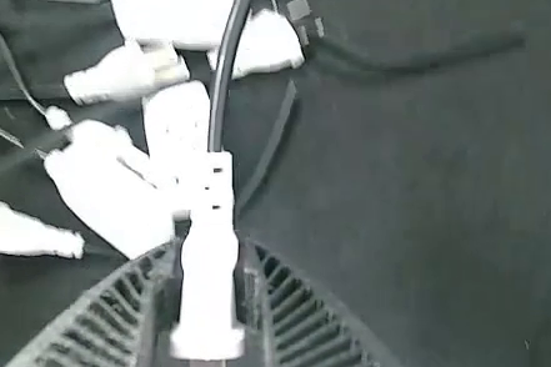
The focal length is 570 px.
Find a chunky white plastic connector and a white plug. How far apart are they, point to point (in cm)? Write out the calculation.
Chunky white plastic connector: pixel (131, 71), depth ≈ 24.6 cm
White plug: pixel (1, 230), depth ≈ 22.7 cm
Offset in the image plane ≈ 8.2 cm
Depth offset = 24.6 - 22.7 = 1.9 cm
Straight-line distance = √(offset in the image plane² + depth offset²) = √(8.2² + 1.9²) = 8.4 cm
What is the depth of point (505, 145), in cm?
24.2
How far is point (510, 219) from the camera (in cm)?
23.4
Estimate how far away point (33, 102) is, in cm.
25.6
